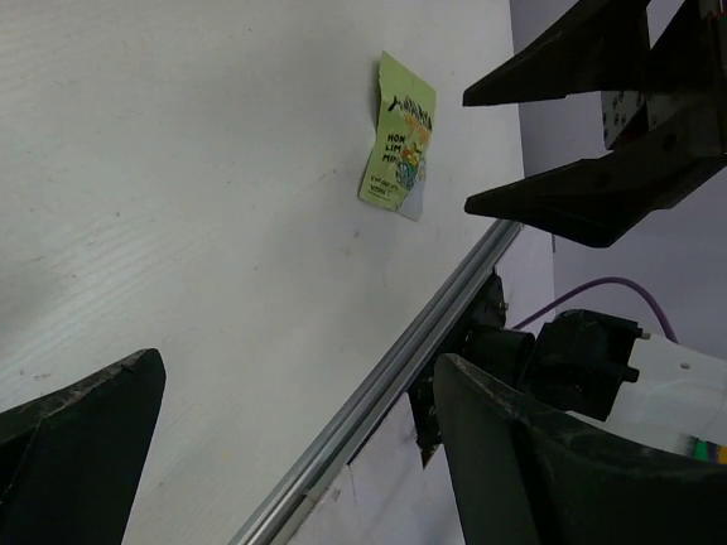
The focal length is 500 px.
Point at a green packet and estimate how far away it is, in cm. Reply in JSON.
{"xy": [396, 160], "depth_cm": 35.6}
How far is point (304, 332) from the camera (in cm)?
32.1
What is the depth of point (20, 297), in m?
0.190
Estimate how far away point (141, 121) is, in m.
0.218
